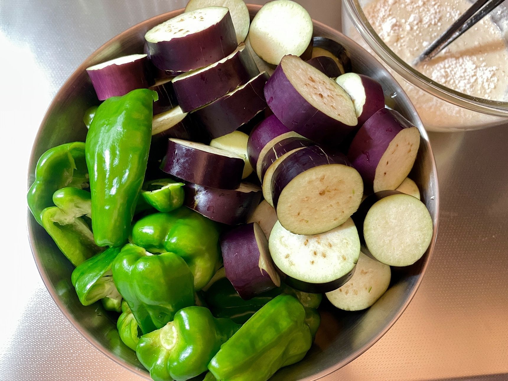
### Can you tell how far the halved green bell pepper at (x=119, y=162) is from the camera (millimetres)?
305

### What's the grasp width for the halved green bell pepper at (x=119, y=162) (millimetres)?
34

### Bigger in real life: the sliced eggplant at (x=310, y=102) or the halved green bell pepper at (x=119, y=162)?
halved green bell pepper

